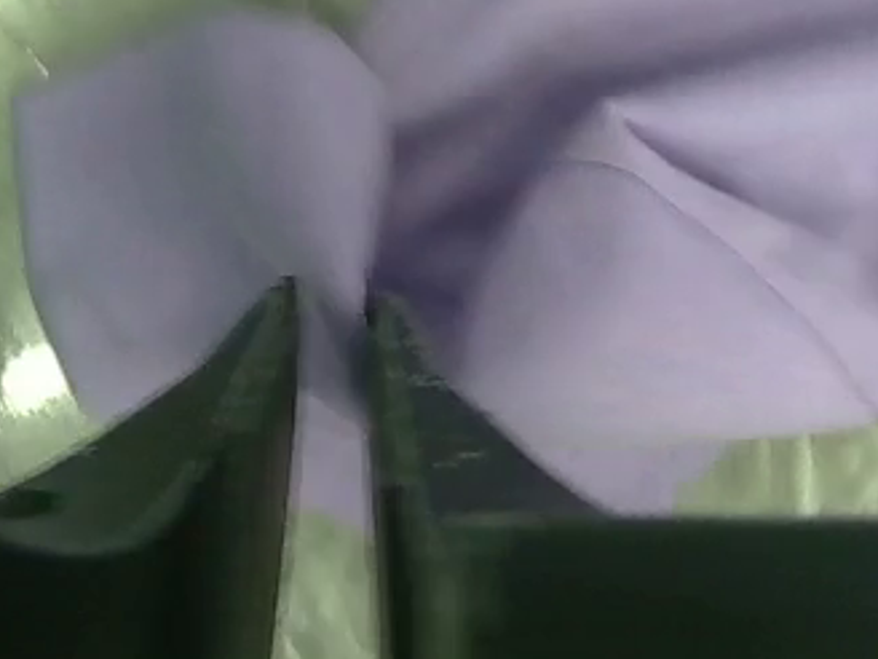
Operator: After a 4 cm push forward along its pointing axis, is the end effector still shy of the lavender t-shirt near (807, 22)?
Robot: Yes.
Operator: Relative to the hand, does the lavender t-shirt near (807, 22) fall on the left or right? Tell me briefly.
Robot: Horizontally, the lavender t-shirt near (807, 22) is offset from the gripper to the right.
